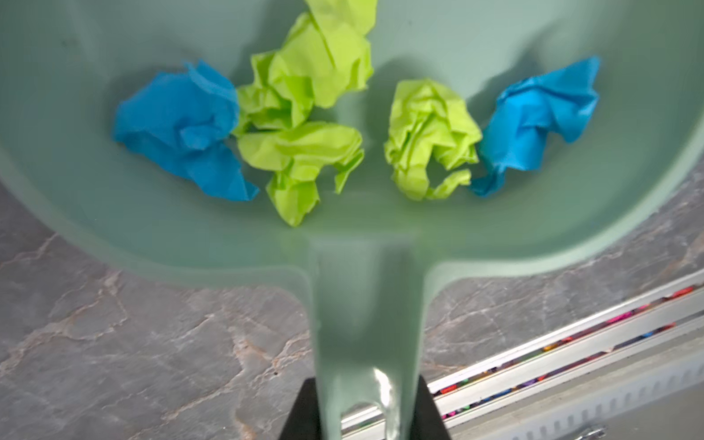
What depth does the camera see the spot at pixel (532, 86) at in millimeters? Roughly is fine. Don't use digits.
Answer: Seventy-seven millimetres
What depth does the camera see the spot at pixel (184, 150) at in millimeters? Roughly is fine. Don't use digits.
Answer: Eighty-two millimetres
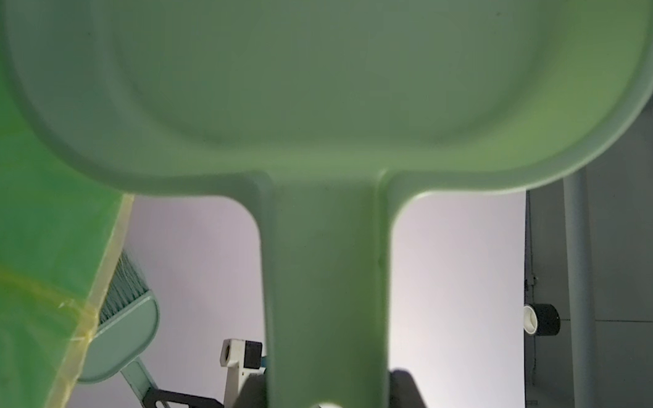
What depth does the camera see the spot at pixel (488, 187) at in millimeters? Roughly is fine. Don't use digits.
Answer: Eighty-one millimetres
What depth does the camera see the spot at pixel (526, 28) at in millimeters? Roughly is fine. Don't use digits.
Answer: One hundred four millimetres
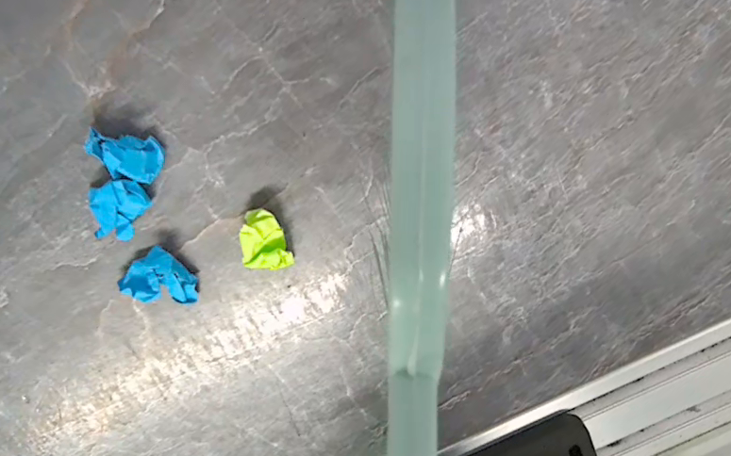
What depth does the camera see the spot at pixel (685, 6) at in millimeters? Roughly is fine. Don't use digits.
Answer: Two hundred fifty-two millimetres
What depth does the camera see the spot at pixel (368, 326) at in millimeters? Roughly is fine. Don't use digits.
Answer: Two hundred eighty-four millimetres
